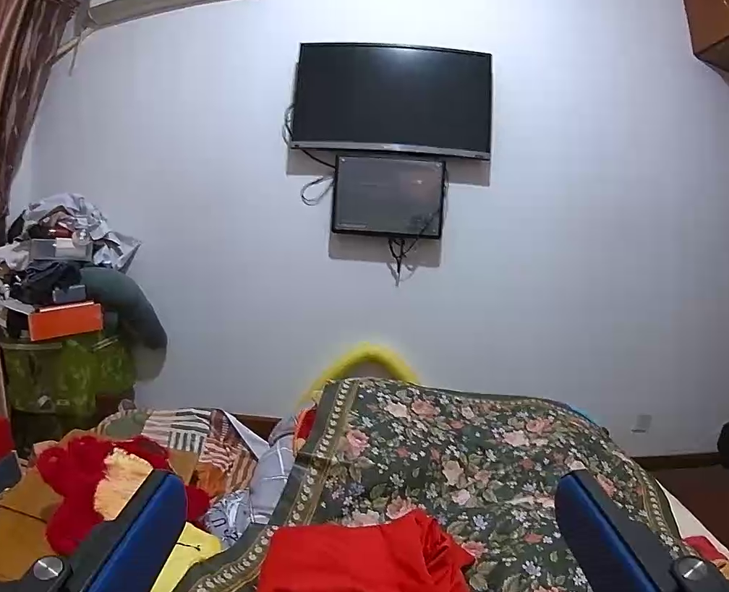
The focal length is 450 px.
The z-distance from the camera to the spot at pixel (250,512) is 0.64 m.
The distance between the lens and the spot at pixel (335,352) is 1.70 m.
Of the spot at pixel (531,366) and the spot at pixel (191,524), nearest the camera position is the spot at pixel (191,524).
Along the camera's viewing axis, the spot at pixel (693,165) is 1.54 m out.
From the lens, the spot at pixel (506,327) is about 1.67 m away.
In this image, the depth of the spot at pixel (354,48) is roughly 1.48 m.
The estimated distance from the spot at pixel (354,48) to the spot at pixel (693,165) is 1.53 m.
